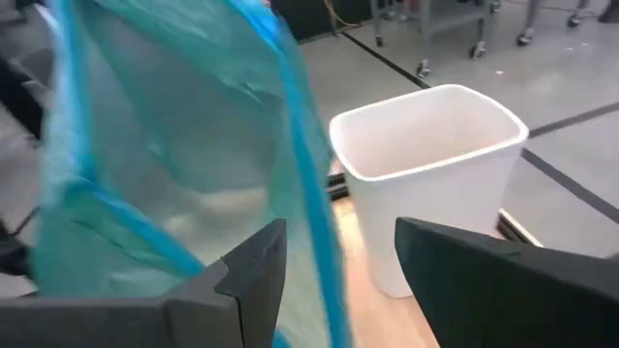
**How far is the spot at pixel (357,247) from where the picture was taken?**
25.4 inches

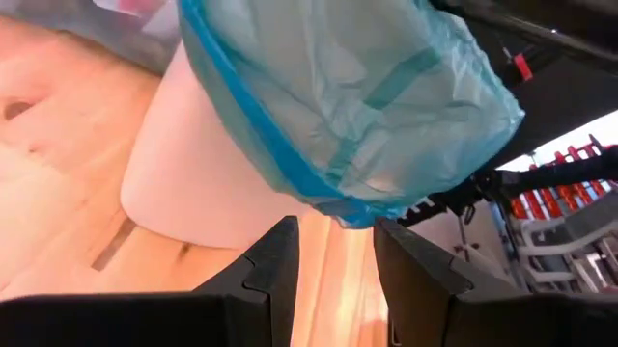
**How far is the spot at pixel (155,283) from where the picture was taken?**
11.0 inches

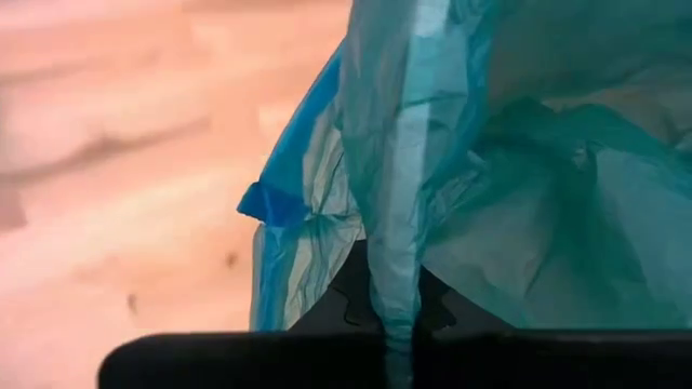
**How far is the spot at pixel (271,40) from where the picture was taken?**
15.1 inches

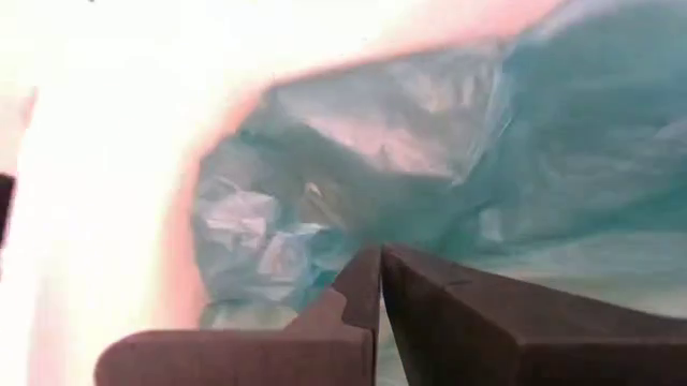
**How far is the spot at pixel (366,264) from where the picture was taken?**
3.4 inches

